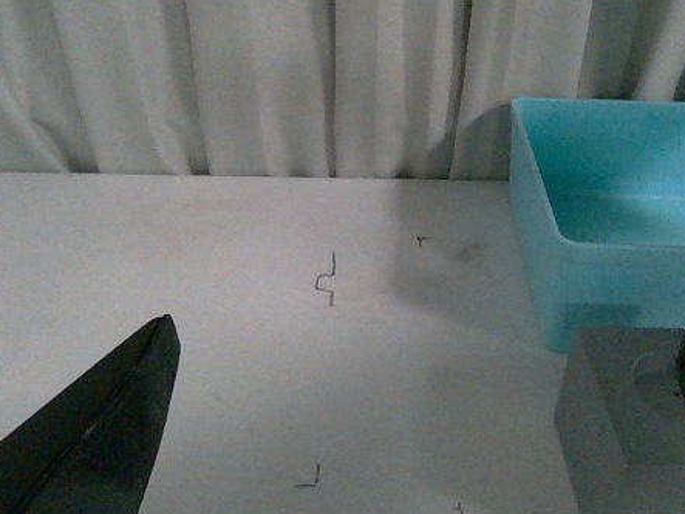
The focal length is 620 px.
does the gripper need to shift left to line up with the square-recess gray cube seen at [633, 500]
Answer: No.
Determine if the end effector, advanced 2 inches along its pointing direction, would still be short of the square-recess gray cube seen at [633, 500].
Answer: Yes.
